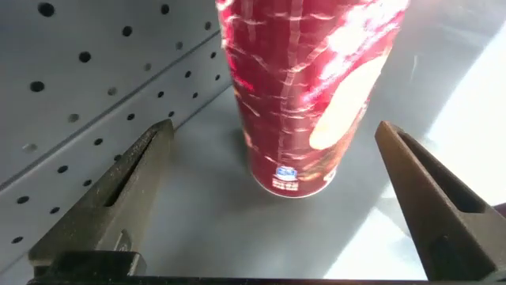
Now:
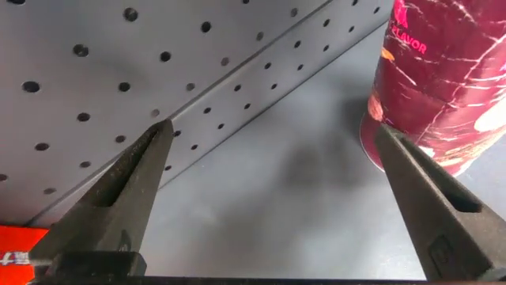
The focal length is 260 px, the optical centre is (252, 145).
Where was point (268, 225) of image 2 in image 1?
[176, 252]
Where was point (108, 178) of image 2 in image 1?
on the gripper
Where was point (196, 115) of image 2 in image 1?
[85, 147]
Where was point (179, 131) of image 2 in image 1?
[66, 167]
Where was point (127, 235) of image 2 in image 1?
on the gripper
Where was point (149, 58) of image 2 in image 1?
[14, 88]
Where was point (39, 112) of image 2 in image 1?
out of view
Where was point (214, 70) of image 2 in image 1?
[101, 99]
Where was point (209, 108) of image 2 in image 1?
[101, 139]
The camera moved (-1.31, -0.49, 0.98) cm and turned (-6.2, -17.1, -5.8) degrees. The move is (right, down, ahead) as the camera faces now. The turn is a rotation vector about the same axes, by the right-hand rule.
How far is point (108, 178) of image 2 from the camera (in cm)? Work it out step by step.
Same point in image 1: it moves with the camera, so can't triangulate
Depth ≈ 8.7 cm
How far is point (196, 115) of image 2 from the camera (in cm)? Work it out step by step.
Same point in image 1: (85, 147)
Lens distortion: small
Without the rotation = (85, 147) rotated by (6.2, 17.1, 5.8) degrees = (180, 109)
Shift in x = 180 - 196 = -16 px
Pixels from centre = 180 - 252 = -72 px
Depth = (focal length · move right - pixels from centre · move ahead) / shift = (260 · (-1.31) - (-72) · 0.98) / (-16) = (-340.6 - (-70.56)) / (-16) = -270.04 / (-16) = 16.9 cm
